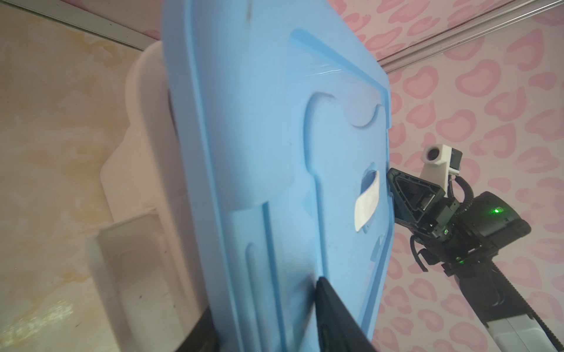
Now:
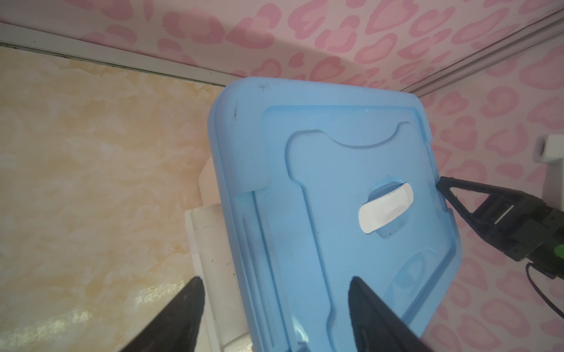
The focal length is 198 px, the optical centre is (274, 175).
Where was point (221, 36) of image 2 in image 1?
out of view
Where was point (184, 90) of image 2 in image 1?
[66, 42]
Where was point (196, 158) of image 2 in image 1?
[95, 144]
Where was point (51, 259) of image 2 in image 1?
out of view
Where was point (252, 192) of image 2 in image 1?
moved
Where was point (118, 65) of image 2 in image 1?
out of view
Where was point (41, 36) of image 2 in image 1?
out of view
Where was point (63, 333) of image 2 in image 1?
out of view
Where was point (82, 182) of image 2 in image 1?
out of view
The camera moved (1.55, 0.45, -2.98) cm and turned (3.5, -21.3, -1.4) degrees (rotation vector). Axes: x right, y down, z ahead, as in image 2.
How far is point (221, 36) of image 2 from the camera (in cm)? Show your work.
Match in image 1: out of view, so can't triangulate
Depth by eye ≈ 27.8 cm
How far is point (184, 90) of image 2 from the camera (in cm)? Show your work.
Match in image 1: (66, 42)
Lens distortion: small, but non-square pixels can throw off triangulation
Depth by eye ≈ 28.8 cm
